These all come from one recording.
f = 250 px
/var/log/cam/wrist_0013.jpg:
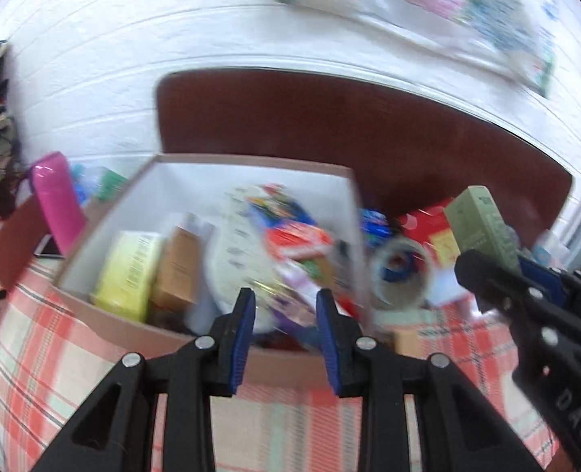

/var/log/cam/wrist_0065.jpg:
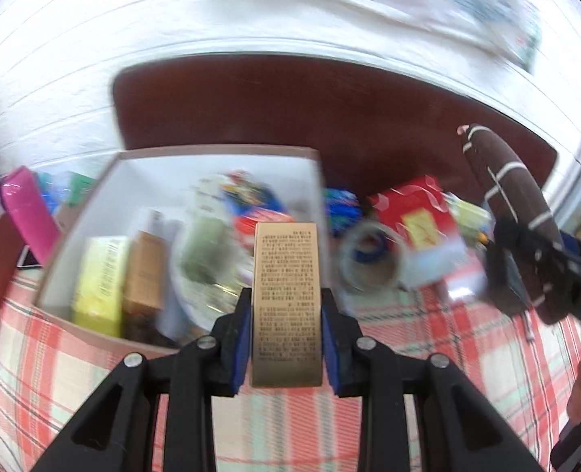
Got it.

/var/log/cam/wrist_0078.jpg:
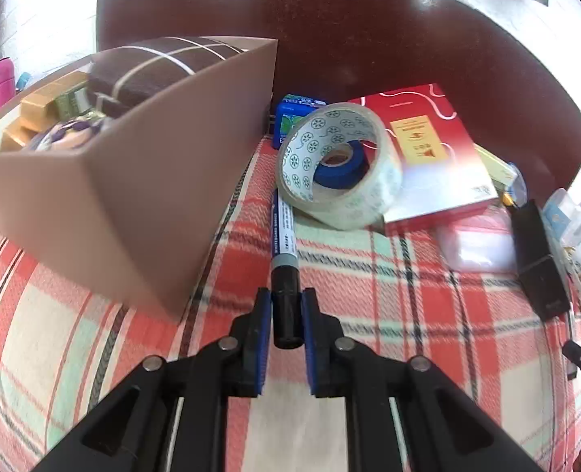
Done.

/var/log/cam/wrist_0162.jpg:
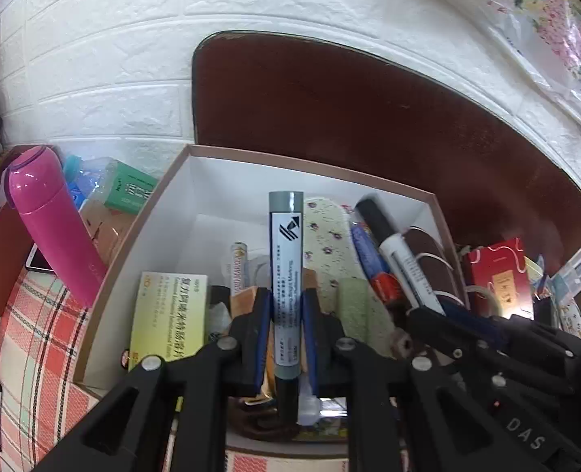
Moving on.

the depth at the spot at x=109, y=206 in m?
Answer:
Approximately 0.245 m.
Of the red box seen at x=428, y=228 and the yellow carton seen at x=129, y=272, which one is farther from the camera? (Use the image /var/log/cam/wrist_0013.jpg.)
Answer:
The red box is deeper.
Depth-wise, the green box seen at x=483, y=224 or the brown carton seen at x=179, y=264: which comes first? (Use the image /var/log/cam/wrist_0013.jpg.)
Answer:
The green box is closer to the camera.
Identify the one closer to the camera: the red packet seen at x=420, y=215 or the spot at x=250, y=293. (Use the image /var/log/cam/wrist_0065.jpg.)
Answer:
I'd say the spot at x=250, y=293.
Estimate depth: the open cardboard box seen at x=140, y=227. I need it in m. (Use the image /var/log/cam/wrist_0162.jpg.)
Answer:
The camera is 0.196 m from the open cardboard box seen at x=140, y=227.
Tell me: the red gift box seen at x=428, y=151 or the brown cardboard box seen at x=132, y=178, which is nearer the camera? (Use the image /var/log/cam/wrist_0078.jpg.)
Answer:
The brown cardboard box.
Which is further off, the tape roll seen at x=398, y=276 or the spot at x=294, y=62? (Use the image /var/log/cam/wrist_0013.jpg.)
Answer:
The tape roll seen at x=398, y=276, I'd say.
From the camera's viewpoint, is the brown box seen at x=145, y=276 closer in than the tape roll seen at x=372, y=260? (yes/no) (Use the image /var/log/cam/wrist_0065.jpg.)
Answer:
Yes
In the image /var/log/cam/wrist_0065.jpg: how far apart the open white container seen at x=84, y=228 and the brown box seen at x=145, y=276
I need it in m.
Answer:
My estimate is 0.142 m.
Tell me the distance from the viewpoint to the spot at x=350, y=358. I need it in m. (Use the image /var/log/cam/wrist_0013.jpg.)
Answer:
Approximately 0.081 m.
